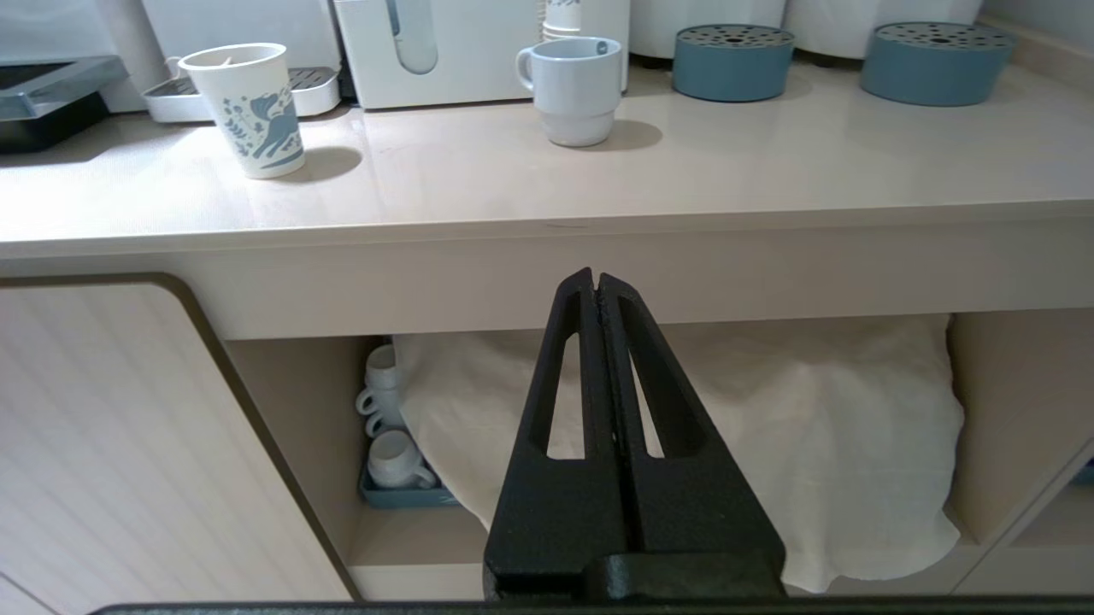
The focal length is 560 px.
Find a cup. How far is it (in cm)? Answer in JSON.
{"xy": [237, 71], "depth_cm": 39.9}
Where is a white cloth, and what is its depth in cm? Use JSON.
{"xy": [826, 394], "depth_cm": 65.6}
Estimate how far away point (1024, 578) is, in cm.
74.7
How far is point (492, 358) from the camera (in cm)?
71.2
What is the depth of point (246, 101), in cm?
41.4
